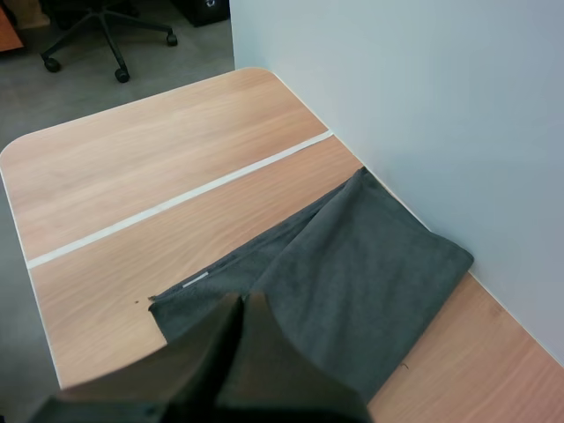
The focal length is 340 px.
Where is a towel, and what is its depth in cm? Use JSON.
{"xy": [352, 274], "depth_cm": 41.5}
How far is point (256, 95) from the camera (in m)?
0.590
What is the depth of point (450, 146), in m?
0.372
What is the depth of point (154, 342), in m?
0.354
